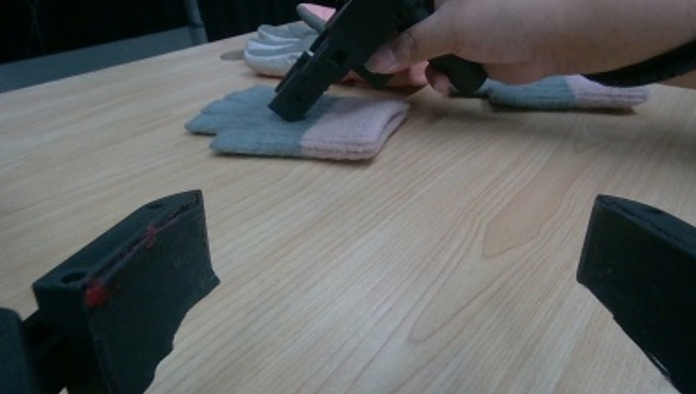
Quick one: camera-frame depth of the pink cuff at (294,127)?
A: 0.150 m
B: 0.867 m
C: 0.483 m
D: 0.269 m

D

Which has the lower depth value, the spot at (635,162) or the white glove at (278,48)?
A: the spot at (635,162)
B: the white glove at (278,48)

A

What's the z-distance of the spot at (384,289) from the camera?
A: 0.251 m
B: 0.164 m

B

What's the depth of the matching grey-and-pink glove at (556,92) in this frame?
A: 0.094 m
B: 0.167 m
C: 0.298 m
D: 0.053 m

C

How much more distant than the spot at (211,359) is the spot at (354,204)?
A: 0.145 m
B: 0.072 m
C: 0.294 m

B

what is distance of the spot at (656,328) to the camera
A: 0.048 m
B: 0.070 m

B

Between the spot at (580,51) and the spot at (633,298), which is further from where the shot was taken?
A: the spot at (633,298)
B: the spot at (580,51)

B

